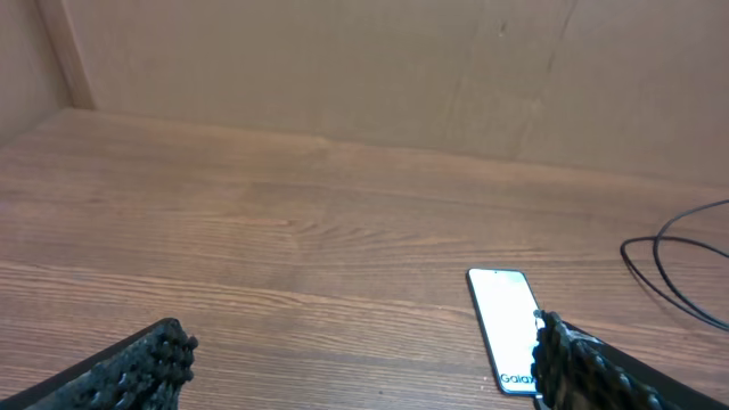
Question: How far from the camera would you say the point at (635, 387) is? A rough figure will do.
Answer: Roughly 6 centimeters from the viewpoint.

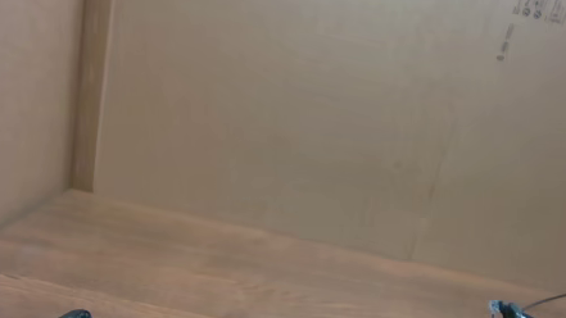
Question: How far from the camera would you say the point at (139, 8) is? A rough figure will do.
Answer: Roughly 95 centimeters from the viewpoint.

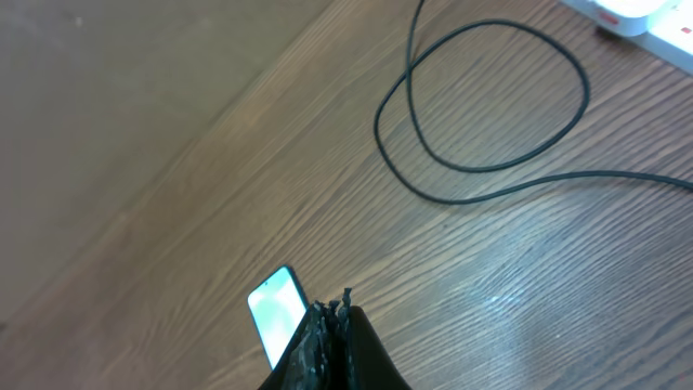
Question: How far from the camera would you say the point at (531, 215) is? A rough figure will do.
Answer: Roughly 32 centimeters from the viewpoint.

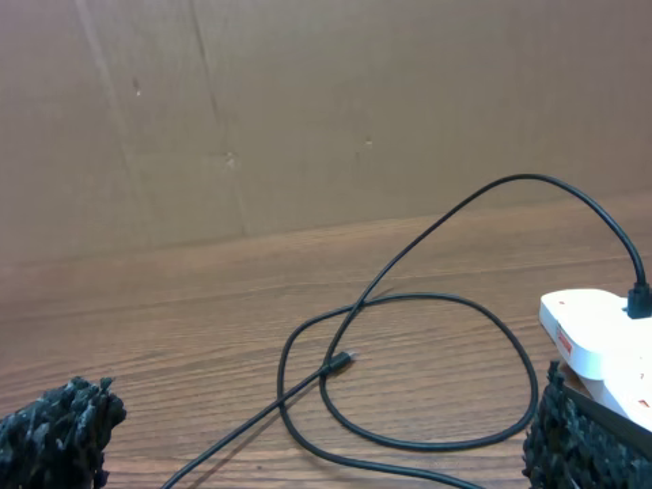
Question: How far from the camera would you say the point at (237, 103) is? A rough figure will do.
Answer: Roughly 58 centimeters from the viewpoint.

